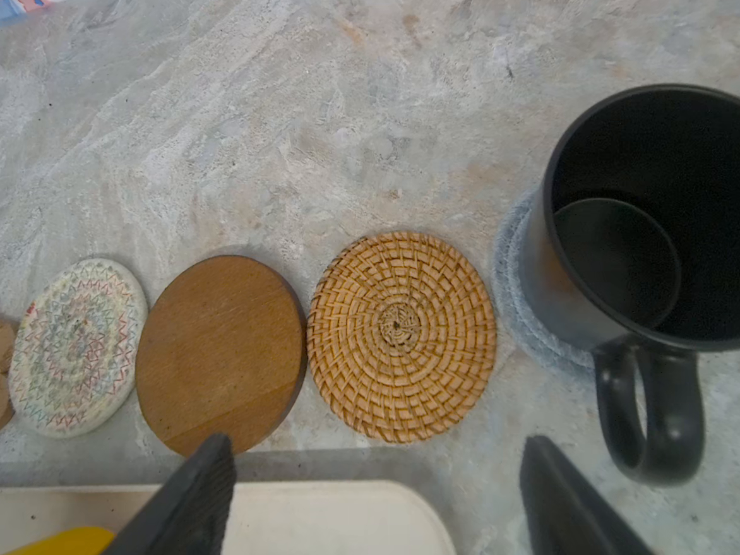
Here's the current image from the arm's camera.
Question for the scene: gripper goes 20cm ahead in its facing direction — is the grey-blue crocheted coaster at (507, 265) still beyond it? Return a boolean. false
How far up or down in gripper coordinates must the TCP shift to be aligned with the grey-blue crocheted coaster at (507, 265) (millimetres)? down 40mm
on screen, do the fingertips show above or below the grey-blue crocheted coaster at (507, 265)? below
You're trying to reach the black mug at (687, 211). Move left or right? right
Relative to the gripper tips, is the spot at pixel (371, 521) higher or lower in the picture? lower
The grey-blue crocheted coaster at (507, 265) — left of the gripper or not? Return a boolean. false
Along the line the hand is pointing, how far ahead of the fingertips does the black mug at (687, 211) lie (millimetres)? approx. 108mm
